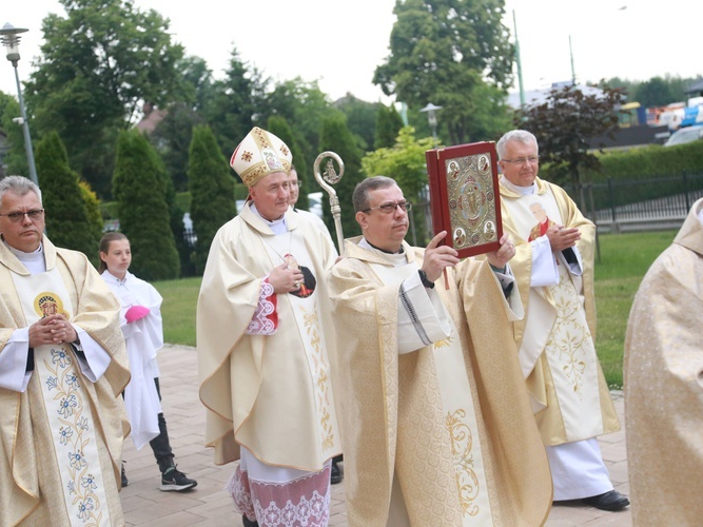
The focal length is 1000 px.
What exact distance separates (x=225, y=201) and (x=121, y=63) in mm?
25212

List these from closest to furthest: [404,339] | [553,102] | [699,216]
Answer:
[699,216], [404,339], [553,102]

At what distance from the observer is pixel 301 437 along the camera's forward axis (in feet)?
17.5

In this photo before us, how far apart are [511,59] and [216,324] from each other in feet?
142

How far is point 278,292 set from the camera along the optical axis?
5.39 metres

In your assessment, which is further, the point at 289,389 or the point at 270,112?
the point at 270,112

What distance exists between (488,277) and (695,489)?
1.56m

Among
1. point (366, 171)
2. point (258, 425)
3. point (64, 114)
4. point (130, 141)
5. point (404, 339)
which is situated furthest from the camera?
point (64, 114)

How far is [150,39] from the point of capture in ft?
162

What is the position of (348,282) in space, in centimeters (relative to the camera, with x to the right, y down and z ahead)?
(-1, 9, 459)

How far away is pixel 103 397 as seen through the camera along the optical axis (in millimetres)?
5144

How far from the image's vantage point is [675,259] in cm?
334

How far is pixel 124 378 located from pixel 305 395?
0.96 meters

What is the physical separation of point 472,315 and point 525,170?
5.74 feet

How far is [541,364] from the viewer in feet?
19.3

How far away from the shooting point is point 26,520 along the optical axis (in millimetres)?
4831

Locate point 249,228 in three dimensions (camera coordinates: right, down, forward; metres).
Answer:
(-0.58, -0.20, 5.64)

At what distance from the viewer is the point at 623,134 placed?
191 feet

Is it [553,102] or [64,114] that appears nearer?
[553,102]

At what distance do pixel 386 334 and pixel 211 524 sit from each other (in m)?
2.43

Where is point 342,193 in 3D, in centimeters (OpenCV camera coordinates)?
(-25, -181, 2578)

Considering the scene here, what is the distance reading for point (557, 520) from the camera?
5531 mm

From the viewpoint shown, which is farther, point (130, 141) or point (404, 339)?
point (130, 141)
